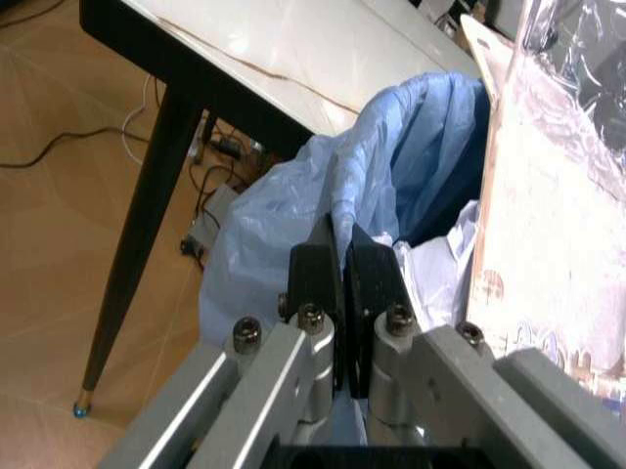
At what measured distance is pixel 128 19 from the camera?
0.255 metres

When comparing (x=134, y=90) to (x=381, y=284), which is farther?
(x=134, y=90)

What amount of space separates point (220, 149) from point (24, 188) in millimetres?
644

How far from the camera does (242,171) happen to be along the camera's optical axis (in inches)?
52.91

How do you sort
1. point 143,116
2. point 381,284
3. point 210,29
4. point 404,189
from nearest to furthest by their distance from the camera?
1. point 381,284
2. point 404,189
3. point 210,29
4. point 143,116

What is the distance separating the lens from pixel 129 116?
1.197 m

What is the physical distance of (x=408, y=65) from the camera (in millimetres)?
524

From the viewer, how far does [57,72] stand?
1135 millimetres

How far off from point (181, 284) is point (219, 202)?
10.46 inches

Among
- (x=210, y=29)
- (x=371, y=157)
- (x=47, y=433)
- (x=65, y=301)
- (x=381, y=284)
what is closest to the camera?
(x=381, y=284)

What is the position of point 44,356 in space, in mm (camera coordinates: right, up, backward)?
(-632, -214, -744)

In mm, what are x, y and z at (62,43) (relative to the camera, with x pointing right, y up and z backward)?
(-961, 557, -1211)

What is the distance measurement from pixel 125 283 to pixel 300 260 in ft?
1.629

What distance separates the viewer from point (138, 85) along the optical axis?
1296 millimetres

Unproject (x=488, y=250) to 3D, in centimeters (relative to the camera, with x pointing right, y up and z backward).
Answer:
(9.0, -0.6, -16.0)

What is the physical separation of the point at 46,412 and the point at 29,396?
4.6 cm

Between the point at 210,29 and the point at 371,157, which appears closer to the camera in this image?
the point at 371,157

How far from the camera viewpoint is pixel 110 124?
113.9cm

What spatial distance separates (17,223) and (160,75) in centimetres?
87.5

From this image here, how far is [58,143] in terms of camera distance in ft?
3.315

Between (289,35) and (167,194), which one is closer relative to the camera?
(289,35)

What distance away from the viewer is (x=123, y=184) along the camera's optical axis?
1.054 m

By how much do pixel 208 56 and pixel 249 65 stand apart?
38 mm
